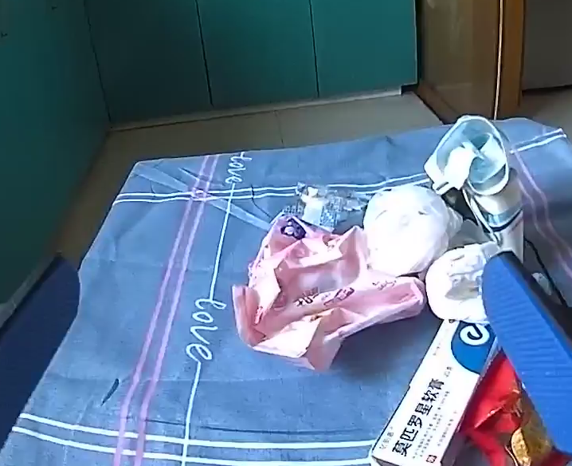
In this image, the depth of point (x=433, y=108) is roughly 180 centimetres.
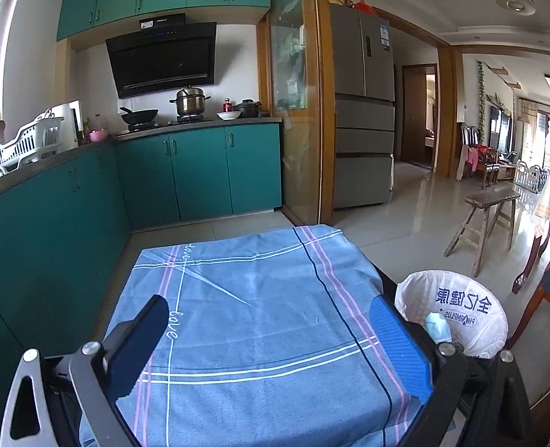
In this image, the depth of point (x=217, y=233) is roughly 179 centimetres.
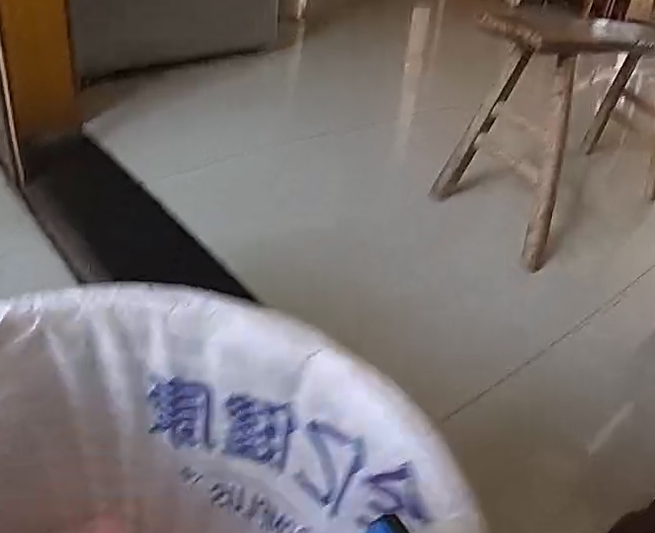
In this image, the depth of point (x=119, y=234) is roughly 109 centimetres.
